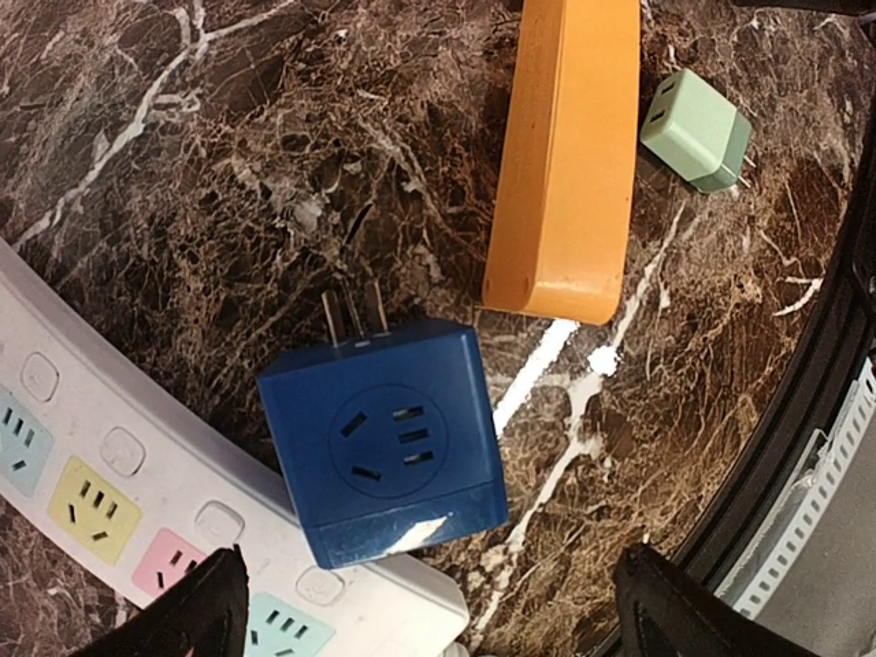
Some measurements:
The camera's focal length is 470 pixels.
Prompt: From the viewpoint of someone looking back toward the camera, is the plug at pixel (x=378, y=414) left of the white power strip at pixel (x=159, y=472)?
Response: Yes

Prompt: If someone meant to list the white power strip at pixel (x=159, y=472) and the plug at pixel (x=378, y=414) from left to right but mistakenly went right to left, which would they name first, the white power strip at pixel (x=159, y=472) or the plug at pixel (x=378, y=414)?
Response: The plug

